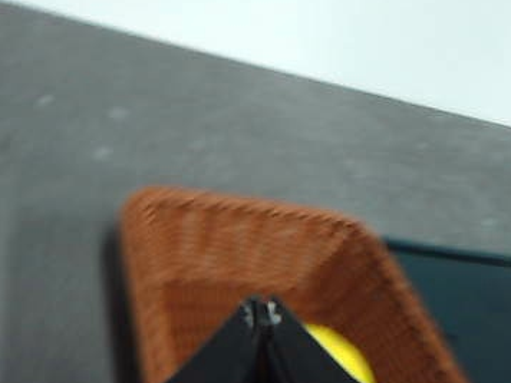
need to line the fingers up with the basket @ (x=223, y=258), which way, left or right? left
How far ahead of your fingertips is the basket @ (x=223, y=258), counting only the way the gripper faces in millimeters? Digits only. 298
